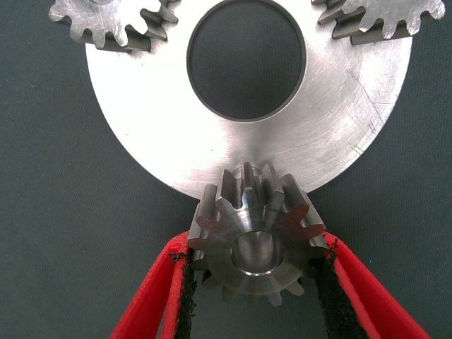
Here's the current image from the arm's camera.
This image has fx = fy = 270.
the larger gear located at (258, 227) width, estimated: 36 mm
